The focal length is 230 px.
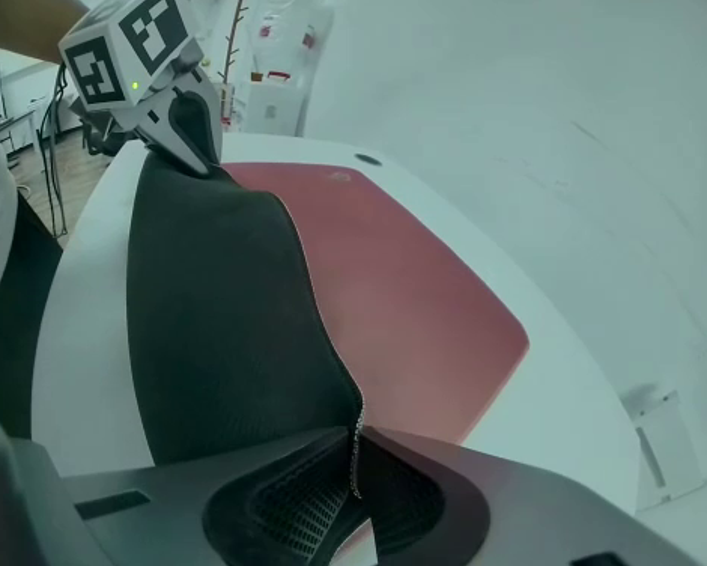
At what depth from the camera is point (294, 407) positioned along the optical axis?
0.11 metres

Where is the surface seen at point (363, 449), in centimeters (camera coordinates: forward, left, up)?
(8.7, -0.4, -7.6)

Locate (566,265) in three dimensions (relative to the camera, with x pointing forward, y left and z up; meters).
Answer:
(0.400, -0.477, 0.054)

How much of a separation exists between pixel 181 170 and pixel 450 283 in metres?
0.31

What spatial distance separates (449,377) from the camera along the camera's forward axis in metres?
0.15

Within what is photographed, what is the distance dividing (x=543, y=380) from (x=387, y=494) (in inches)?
9.17

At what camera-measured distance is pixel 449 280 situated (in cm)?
24.3

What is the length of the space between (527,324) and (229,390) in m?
0.33

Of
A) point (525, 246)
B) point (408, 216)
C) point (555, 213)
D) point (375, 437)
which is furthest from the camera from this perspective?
point (525, 246)

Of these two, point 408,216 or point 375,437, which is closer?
point 375,437

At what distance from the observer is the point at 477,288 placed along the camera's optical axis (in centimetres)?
25.5

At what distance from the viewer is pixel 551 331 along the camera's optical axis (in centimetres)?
26.3

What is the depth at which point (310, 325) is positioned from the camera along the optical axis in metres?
0.14

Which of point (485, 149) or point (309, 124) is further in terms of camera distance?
point (309, 124)

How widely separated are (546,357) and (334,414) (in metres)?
0.28

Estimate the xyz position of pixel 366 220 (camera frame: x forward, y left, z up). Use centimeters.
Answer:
(27.5, -1.5, 7.6)

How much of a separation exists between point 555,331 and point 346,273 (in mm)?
330

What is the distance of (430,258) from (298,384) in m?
0.21

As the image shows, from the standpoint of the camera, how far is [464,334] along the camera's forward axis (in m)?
0.19

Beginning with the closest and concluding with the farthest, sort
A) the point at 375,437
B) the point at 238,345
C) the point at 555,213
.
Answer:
1. the point at 375,437
2. the point at 238,345
3. the point at 555,213

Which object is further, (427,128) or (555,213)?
(427,128)

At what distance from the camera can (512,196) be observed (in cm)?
46.9

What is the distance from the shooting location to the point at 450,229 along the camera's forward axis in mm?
366
